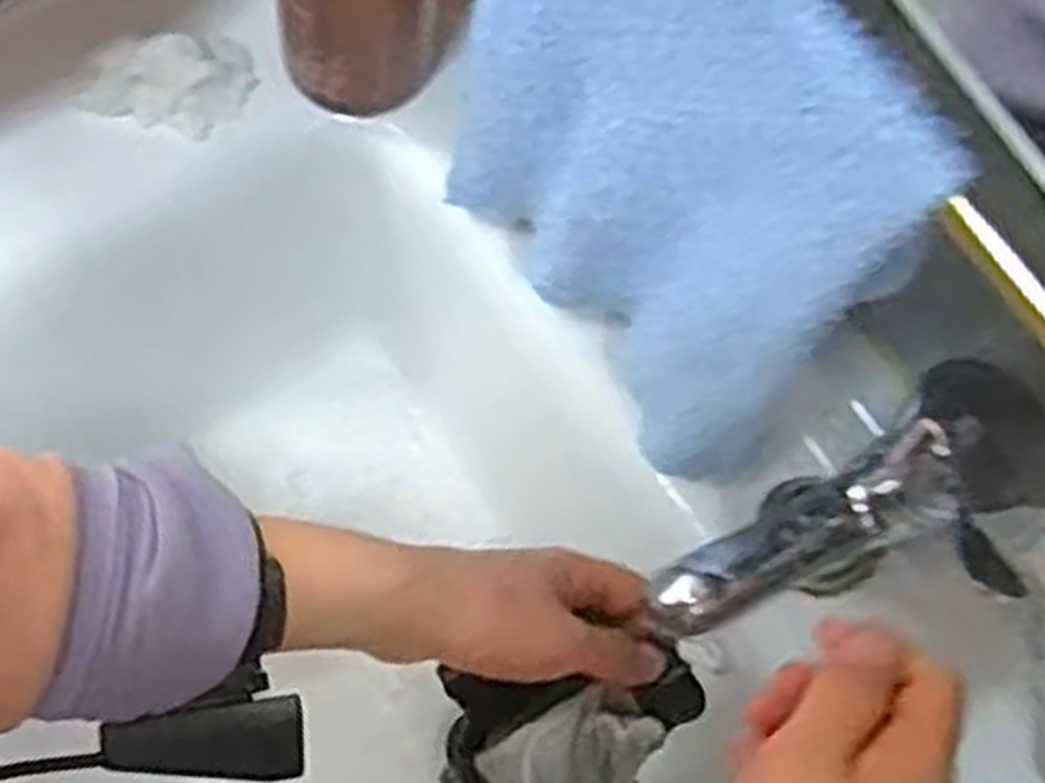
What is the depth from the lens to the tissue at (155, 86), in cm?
62.1
